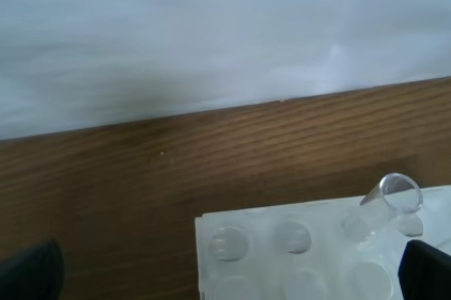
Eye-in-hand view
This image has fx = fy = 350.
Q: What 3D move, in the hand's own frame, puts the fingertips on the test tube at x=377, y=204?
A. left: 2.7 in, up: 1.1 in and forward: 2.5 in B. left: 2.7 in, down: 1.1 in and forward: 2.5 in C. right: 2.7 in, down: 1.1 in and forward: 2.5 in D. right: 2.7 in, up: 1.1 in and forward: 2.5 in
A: C
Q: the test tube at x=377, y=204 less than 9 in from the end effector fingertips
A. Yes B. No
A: A
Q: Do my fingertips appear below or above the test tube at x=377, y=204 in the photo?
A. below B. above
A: A
